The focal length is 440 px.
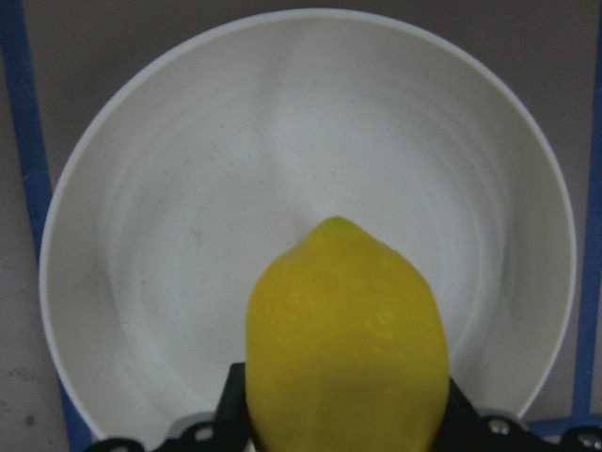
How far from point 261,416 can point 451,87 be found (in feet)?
0.43

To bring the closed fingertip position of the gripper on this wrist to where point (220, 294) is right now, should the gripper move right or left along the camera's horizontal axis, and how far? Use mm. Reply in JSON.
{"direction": "left", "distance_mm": 46}

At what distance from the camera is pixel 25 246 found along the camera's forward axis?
0.17 meters

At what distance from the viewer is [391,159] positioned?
0.574 feet

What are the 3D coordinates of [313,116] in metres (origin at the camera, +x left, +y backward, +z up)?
(-0.004, -0.167, 0.043)

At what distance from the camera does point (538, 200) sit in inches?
6.66

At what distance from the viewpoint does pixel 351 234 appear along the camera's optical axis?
0.16 meters

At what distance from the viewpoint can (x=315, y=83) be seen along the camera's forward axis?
0.16 meters

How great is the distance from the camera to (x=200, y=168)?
16.7 centimetres

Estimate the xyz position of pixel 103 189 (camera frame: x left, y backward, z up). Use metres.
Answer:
(0.071, -0.156, 0.014)

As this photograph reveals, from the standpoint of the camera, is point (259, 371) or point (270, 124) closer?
point (259, 371)

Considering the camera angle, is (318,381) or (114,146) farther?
(114,146)

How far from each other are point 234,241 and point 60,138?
0.08 metres

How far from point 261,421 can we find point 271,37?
12.3cm

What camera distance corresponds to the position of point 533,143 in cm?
16.1

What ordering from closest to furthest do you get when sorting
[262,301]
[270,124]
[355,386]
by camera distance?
1. [355,386]
2. [262,301]
3. [270,124]

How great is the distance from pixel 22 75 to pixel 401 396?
0.17 metres

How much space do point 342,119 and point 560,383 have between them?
6.54 inches

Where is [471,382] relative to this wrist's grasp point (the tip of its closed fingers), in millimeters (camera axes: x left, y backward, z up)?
(-62, -30, -10)

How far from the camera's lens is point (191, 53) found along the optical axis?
5.52 inches

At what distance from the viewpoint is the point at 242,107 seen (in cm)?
16.2

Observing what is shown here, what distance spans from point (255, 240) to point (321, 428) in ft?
0.25

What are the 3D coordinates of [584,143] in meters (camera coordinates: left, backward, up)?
(-0.122, -0.188, 0.036)

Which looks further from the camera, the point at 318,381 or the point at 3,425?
the point at 3,425

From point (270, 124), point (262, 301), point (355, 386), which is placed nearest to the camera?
point (355, 386)

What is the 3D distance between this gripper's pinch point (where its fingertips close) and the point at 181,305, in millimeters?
69

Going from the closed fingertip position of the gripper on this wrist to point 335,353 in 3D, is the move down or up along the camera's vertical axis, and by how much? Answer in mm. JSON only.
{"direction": "up", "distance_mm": 21}
